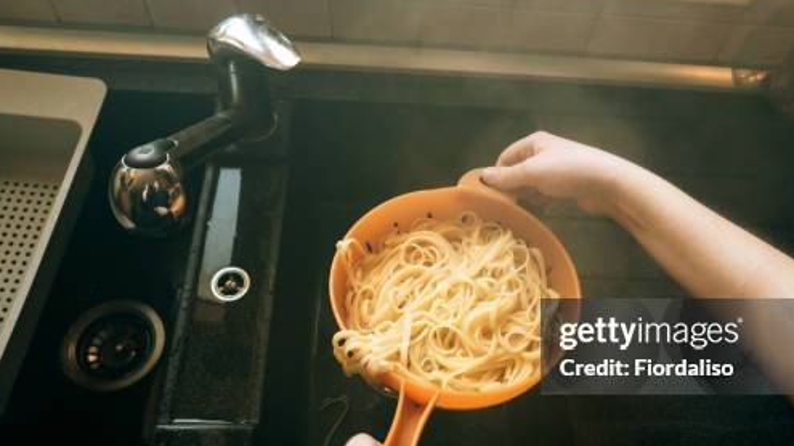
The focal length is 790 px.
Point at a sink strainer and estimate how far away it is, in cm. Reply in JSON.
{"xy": [113, 345], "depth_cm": 83.5}
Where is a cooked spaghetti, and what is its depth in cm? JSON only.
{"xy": [445, 305], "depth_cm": 73.1}
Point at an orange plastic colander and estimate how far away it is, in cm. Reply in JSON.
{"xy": [448, 209], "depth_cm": 75.9}
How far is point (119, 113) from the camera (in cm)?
87.5
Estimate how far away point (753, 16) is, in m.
0.892
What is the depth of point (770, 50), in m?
0.933
